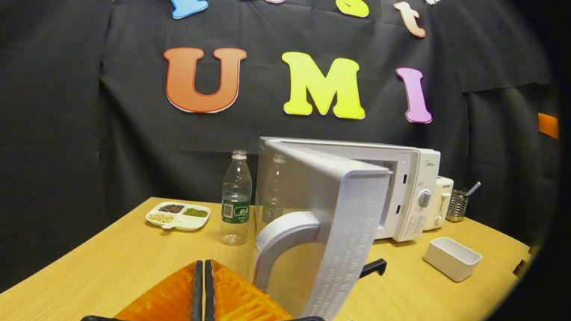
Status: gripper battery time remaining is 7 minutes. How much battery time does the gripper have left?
7 minutes
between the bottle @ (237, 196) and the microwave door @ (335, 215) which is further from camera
the bottle
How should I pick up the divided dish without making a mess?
Keep it level and lift it gently so the contents of its compartments don't spill or mix.
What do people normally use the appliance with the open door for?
It's a microwave, normally used for heating or cooking food.
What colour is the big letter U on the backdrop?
Orange
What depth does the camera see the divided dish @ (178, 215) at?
approximately 535 millimetres
